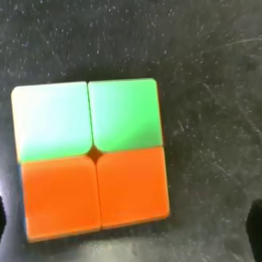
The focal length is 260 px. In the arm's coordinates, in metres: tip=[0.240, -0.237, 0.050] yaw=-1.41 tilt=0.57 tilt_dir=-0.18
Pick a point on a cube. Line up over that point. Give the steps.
Cube: pixel (90, 158)
Where the gripper would land: (127, 201)
Gap right in the picture ≈ -0.014 m
Gap up in the picture ≈ 0.018 m
Picture right, in the arm's axes = (cos(yaw), sin(yaw)) = (cos(-1.41), sin(-1.41)) = (0.160, -0.987)
Picture up, in the arm's axes = (-sin(yaw), cos(yaw)) = (0.987, 0.160)
Move = gap right · picture right + gap up · picture up = -0.014 · (0.160, -0.987) + 0.018 · (0.987, 0.160) = (0.016, 0.017) m
Goal = tip + move = (0.240, -0.237) + (0.016, 0.017) = (0.256, -0.220) m
Length of the move = √(0.016² + 0.017²) = 0.023 m
Lined up before the move (within 0.02 m)? 0.023 ≥ 0.02, so no
